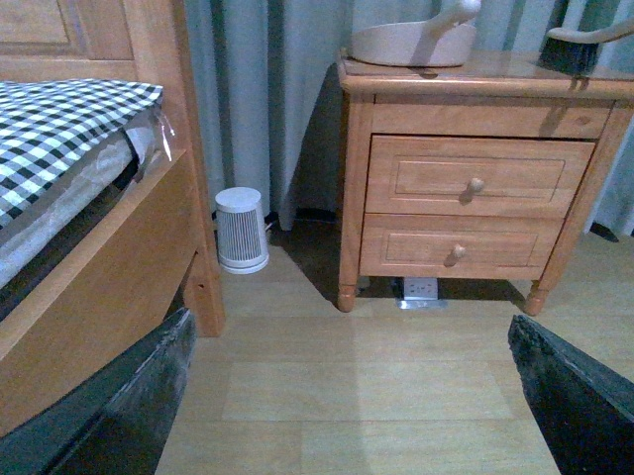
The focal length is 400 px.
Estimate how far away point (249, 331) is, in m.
0.862
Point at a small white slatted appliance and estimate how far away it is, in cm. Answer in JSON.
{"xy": [243, 249], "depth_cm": 103.4}
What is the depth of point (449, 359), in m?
0.801
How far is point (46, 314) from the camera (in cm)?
28.4
